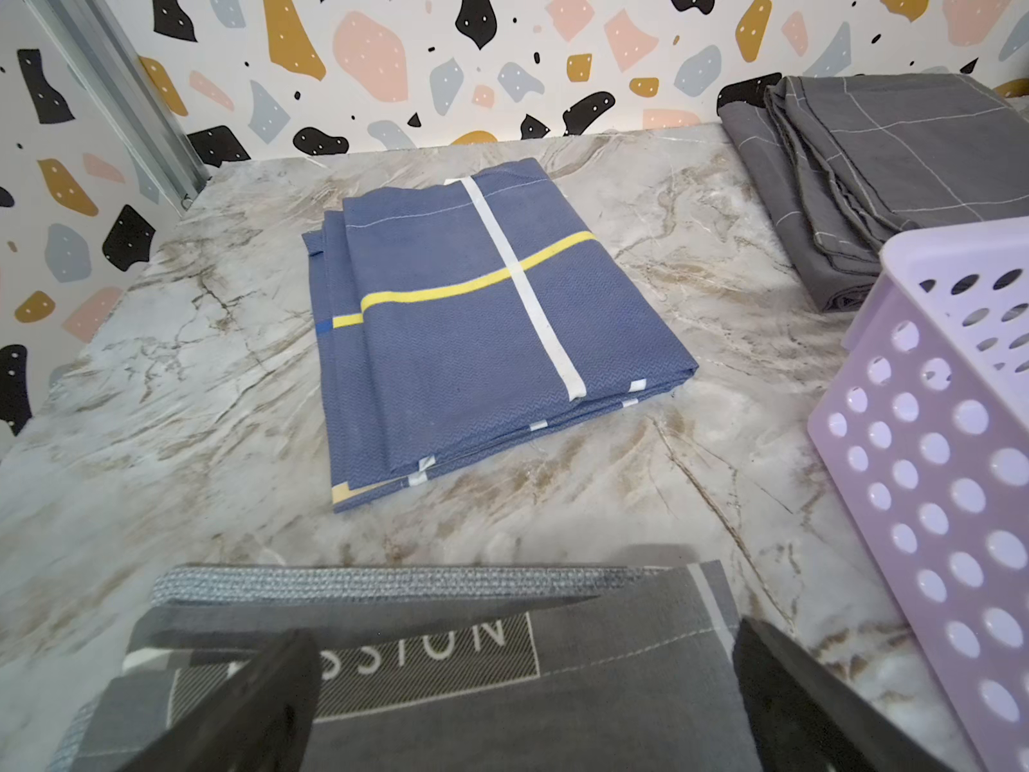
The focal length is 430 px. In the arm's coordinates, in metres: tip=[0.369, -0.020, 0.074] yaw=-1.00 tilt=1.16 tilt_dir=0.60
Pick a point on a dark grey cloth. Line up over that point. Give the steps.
Dark grey cloth: pixel (871, 156)
Going straight down, the gripper lands at: (540, 683)
Error right in the image ≈ 0.239 m
Error up in the image ≈ 0.292 m
Image right, in the arm's axes = (cos(yaw), sin(yaw)) = (cos(-1.00), sin(-1.00)) = (0.540, -0.841)
Image up, in the arm's axes = (-sin(yaw), cos(yaw)) = (0.841, 0.540)
Move = error right · image right + error up · image up = 0.239 · (0.540, -0.841) + 0.292 · (0.841, 0.540) = (0.375, -0.043) m
Target = tip + move = (0.369, -0.020) + (0.375, -0.043) = (0.744, -0.063) m
Distance to move = √(0.375² + (-0.043)²) = 0.377 m
Lined up before moving (within 0.02 m)? 0.377 ≥ 0.02, so no
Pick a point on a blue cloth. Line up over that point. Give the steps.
Blue cloth: pixel (438, 379)
Going straight down, the gripper lands at: (540, 683)
Error right in the image ≈ -0.047 m
Error up in the image ≈ 0.117 m
Image right, in the arm's axes = (cos(yaw), sin(yaw)) = (cos(-1.00), sin(-1.00)) = (0.540, -0.841)
Image up, in the arm's axes = (-sin(yaw), cos(yaw)) = (0.841, 0.540)
Move = error right · image right + error up · image up = -0.047 · (0.540, -0.841) + 0.117 · (0.841, 0.540) = (0.073, 0.103) m
Target = tip + move = (0.369, -0.020) + (0.073, 0.103) = (0.442, 0.083) m
Distance to move = √(0.073² + 0.103²) = 0.126 m
Lined up before moving (within 0.02 m)? 0.126 ≥ 0.02, so no
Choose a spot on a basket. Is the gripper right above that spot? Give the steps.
Basket: pixel (983, 416)
Going straight down, the gripper lands at: (540, 683)
Error right in the image ≈ 0.123 m
Error up in the image ≈ 0.048 m
Image right, in the arm's axes = (cos(yaw), sin(yaw)) = (cos(-1.00), sin(-1.00)) = (0.540, -0.841)
Image up, in the arm's axes = (-sin(yaw), cos(yaw)) = (0.841, 0.540)
Move = error right · image right + error up · image up = 0.123 · (0.540, -0.841) + 0.048 · (0.841, 0.540) = (0.107, -0.078) m
Target = tip + move = (0.369, -0.020) + (0.107, -0.078) = (0.476, -0.098) m
Distance to move = √(0.107² + (-0.078)²) = 0.132 m
Lined up (within 0.02 m)? 0.132 ≥ 0.02, so no
